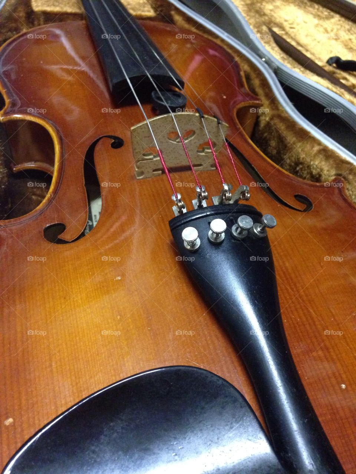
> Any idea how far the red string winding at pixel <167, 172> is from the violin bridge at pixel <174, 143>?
~1.6 cm.
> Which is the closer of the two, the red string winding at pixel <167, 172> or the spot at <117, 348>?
The spot at <117, 348>.
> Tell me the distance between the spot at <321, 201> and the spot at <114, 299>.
~10.1 cm.
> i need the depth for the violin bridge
~17.9 cm.
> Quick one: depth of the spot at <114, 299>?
~14.6 cm.
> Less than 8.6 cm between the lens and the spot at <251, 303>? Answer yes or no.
No.
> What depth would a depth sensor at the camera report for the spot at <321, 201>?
~19.0 cm.
